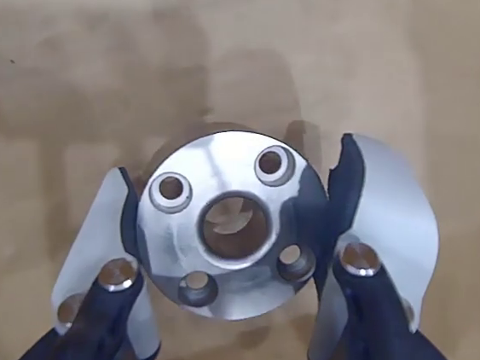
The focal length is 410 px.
Seen from the camera, the round metal flange at (198, 202) lies at a depth of 10.7 centimetres.
The estimated width of the round metal flange at (198, 202) is 4.8 centimetres.
